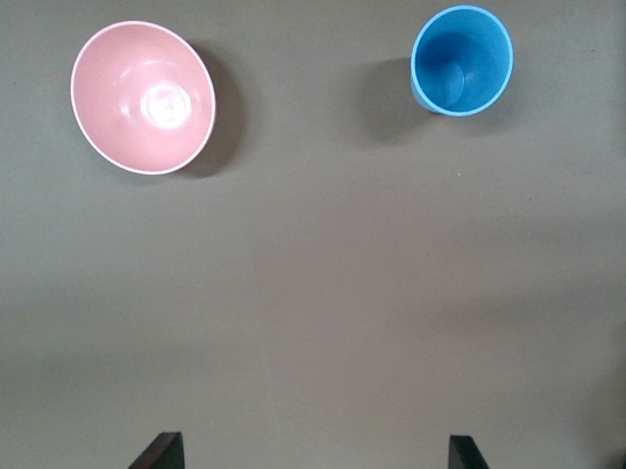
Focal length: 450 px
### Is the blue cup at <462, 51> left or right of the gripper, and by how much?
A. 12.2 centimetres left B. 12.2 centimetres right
B. 12.2 centimetres right

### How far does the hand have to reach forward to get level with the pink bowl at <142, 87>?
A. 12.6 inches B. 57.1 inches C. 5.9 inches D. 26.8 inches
A. 12.6 inches

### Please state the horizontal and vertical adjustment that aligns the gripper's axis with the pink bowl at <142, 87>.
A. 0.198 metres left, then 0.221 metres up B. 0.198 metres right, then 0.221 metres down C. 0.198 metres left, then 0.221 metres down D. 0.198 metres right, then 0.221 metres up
A. 0.198 metres left, then 0.221 metres up

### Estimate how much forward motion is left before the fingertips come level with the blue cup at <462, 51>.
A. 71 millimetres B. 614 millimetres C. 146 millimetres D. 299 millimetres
D. 299 millimetres

